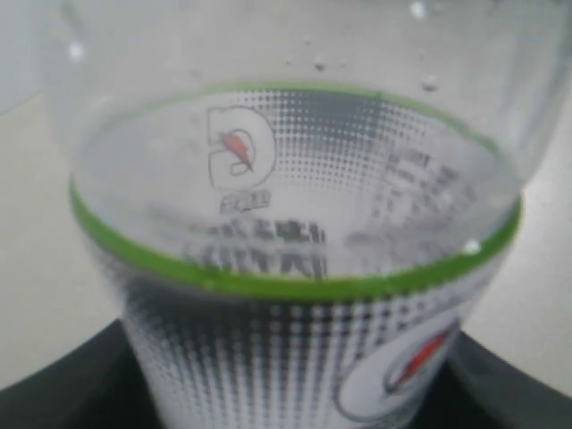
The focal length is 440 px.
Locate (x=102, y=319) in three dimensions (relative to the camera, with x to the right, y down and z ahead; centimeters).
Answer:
(-9.1, 6.2, 22.1)

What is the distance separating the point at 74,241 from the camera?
0.269 meters

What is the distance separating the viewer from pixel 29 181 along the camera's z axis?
32.9cm

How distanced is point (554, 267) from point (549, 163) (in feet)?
0.311

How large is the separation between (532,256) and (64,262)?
254 mm

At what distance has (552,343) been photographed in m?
0.186

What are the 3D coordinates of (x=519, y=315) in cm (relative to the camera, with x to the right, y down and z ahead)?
(10.5, 5.4, 19.9)

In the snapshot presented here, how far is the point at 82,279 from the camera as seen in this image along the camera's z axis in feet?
0.801

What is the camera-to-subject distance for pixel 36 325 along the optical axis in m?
0.221

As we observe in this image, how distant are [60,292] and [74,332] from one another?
0.032 metres

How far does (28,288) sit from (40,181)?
11.1cm

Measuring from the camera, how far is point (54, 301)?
0.233m

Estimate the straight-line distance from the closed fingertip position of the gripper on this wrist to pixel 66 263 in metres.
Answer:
0.186

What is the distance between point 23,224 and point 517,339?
0.289 metres

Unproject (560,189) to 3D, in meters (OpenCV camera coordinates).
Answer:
(0.164, -0.003, 0.263)

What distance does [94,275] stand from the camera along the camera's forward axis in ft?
0.805

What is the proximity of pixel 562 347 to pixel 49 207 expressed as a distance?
303 millimetres

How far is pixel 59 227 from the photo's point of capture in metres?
0.282

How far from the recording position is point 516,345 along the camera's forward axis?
0.187 m
